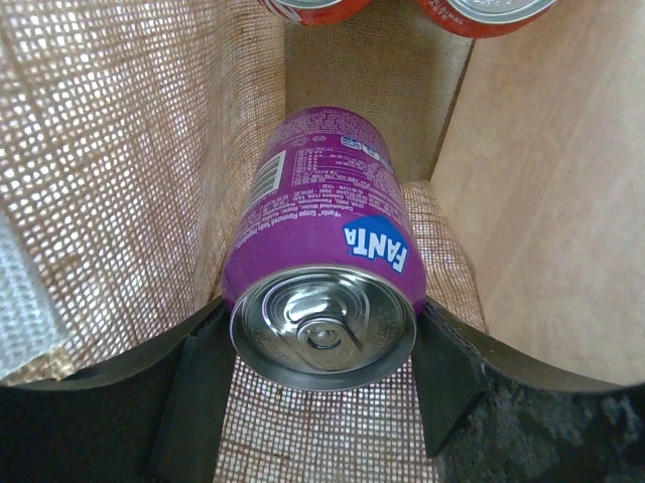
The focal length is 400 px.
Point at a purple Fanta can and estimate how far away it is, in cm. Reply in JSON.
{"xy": [324, 281], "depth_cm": 10.7}
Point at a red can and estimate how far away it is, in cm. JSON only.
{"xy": [476, 19], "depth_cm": 13.7}
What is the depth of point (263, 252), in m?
0.11
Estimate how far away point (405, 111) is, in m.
0.26
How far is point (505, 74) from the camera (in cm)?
21.9
